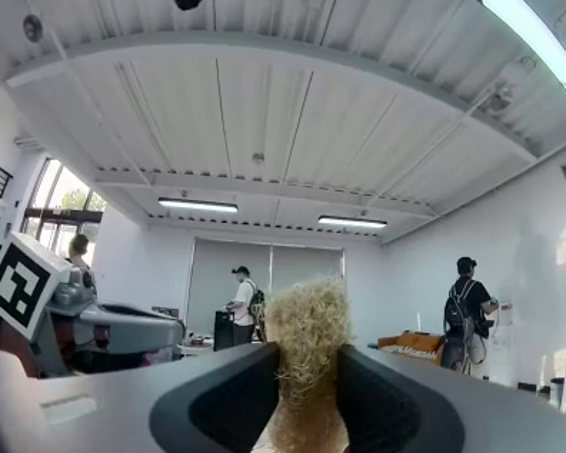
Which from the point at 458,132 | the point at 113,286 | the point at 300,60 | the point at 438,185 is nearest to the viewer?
the point at 300,60

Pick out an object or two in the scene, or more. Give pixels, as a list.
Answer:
- scrubber (308, 322)

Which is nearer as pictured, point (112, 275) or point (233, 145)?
point (233, 145)

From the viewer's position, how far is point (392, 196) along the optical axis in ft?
9.61

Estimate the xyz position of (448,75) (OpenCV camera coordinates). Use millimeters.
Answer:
(1172, -1153, 1131)

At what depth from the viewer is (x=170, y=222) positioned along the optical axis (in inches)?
174.45

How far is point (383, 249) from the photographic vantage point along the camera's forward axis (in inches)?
184.34

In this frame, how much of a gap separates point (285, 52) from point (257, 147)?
1.19m

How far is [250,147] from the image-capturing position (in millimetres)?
2256

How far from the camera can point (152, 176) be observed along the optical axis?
2.72 metres

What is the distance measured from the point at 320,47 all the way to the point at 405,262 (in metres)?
3.98

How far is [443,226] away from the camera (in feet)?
9.73

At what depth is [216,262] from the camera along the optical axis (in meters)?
4.41

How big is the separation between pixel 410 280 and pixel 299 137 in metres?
3.38

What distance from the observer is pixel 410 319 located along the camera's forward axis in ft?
11.23

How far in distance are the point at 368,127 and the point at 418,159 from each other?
29.25 inches

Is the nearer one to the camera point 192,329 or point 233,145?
point 233,145

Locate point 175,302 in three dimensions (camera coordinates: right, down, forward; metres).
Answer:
(-2.183, 1.480, 3.997)
